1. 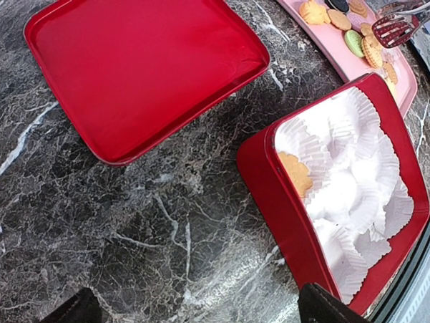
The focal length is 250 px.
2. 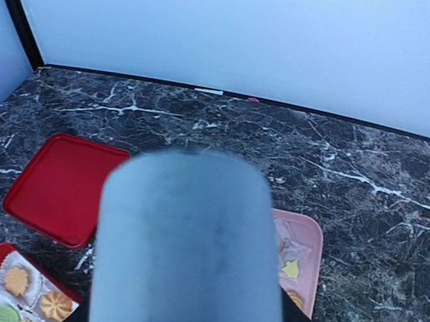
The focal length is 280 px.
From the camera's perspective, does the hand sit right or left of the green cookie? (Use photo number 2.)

Right

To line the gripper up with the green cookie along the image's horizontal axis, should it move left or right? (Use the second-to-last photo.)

Right

